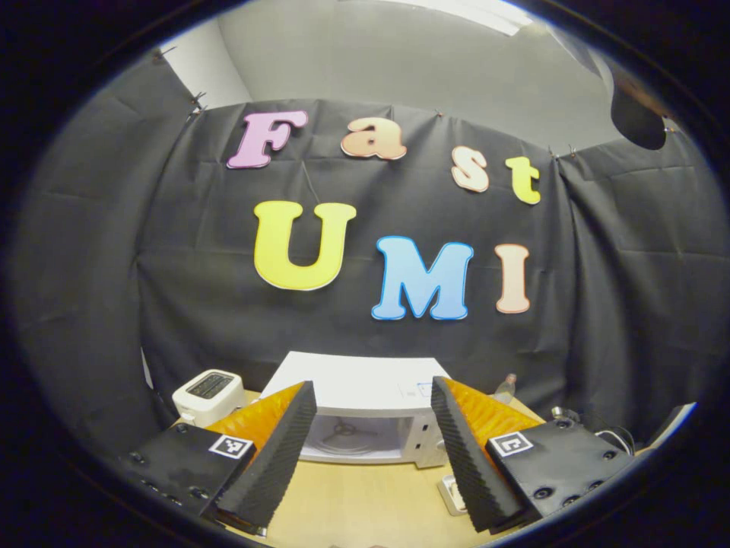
Query: Is the toaster at (209,396) farther from the camera than the spot at (198,306)?
Result: no
Query: Please report the distance between the lens and the microwave at (363,411). (in centimeters)
Result: 39.1 cm
Query: If I'm looking through this camera, how far away is the spot at (334,188)? (in centimeters)
Result: 80.5 cm
Query: Depth to the spot at (382,110), please. (in centimeters)
Result: 83.1 cm
Query: In this picture, how far from the camera is the spot at (479,272)? (in centimeters)
Result: 84.5 cm
Query: How far away from the viewer does the spot at (311,208) sit? (in centimeters)
Result: 79.7 cm
Query: What's the range from the camera to the spot at (443,201)? (in centimeters)
Result: 83.7 cm
Query: How far off is the spot at (509,257) from whoever took this picture? (in centimeters)
Result: 84.9 cm
